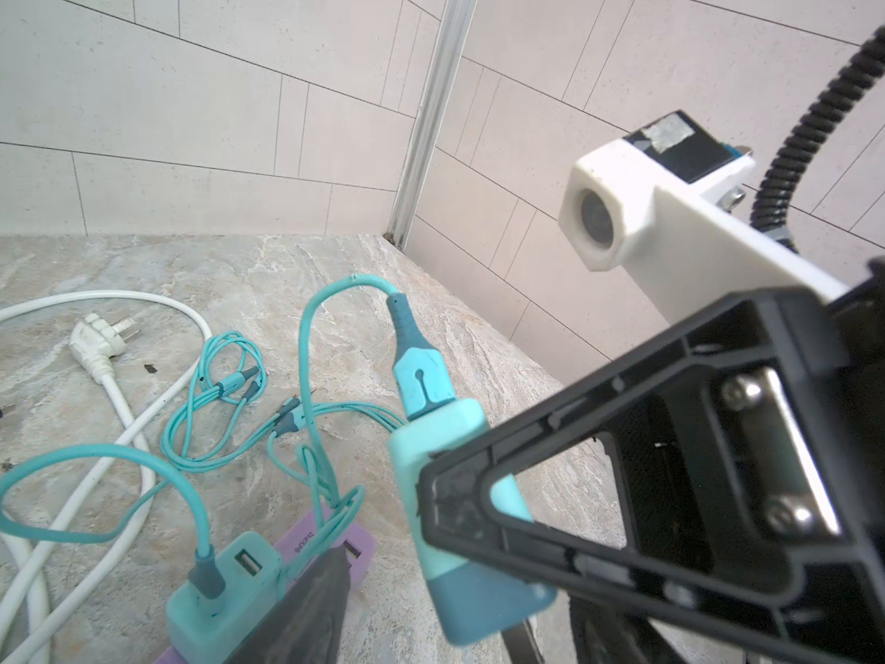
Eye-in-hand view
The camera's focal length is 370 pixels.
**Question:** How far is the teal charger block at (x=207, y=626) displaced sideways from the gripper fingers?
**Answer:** left: 0.097 meters

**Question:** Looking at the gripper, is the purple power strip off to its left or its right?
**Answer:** left

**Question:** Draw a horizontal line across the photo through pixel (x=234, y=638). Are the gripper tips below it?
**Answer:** no

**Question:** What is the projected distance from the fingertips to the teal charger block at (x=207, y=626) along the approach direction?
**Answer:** 0.025 meters

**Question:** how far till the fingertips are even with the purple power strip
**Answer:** 0.102 meters

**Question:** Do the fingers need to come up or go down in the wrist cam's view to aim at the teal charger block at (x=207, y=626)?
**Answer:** down

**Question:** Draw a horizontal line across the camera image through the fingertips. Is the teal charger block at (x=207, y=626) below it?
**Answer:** yes

